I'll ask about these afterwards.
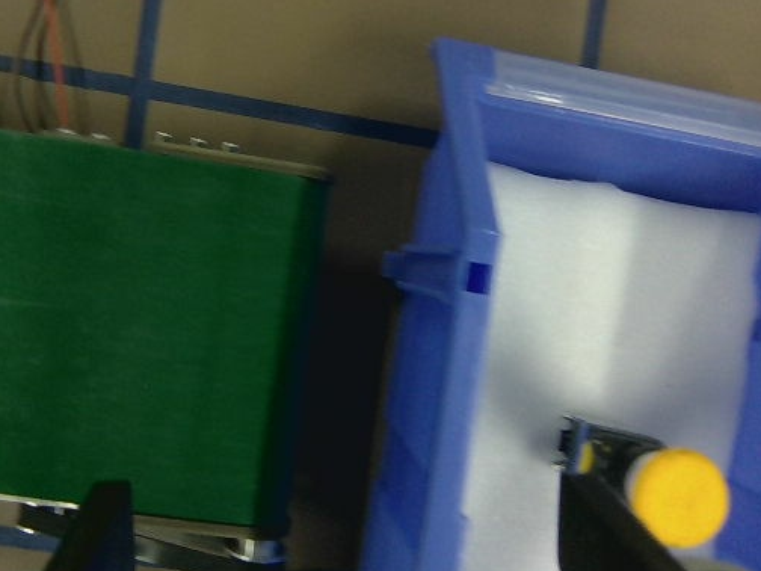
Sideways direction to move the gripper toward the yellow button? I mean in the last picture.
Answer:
right
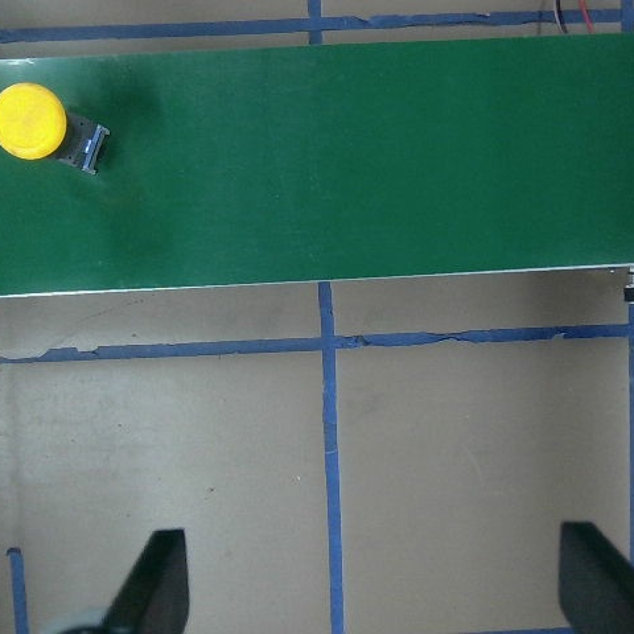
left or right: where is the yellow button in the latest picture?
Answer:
left
